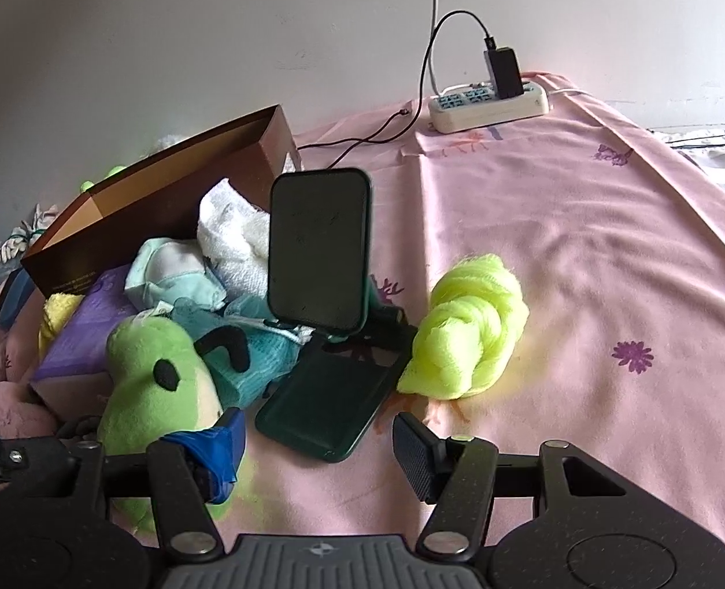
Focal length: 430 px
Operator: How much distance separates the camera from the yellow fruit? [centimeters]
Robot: Not in view.
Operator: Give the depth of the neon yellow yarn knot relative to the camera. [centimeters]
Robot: 21.1 cm.
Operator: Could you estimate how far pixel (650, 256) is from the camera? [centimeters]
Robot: 26.6 cm.
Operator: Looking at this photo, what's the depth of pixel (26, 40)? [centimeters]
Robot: 59.2 cm.
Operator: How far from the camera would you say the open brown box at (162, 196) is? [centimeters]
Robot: 35.2 cm.
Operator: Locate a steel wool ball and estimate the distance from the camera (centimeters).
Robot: Not visible.
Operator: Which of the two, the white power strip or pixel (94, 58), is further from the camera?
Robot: Pixel (94, 58).
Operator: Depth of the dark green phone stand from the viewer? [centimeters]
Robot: 22.5 cm.
